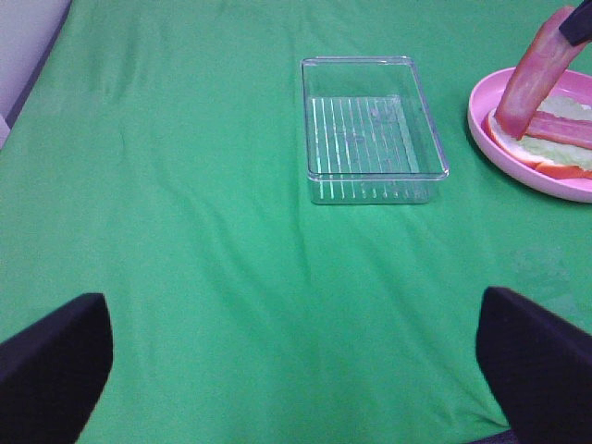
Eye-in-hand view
**Question:** What's the z-distance of point <350, 106> from the camera?
**Answer:** 55.7 cm

**Question:** Given point <252, 246> and point <389, 371>, return the one farther from the camera.
**Answer:** point <252, 246>

**Question:** Check if point <397, 117> is closer to camera than point <225, 338>.
**Answer:** no

**Question:** Which object has the greater depth, point <450, 337> or point <534, 178>?
**Answer:** point <534, 178>

**Question:** need distance point <397, 117> to point <450, 337>
**Answer:** 27.3 cm

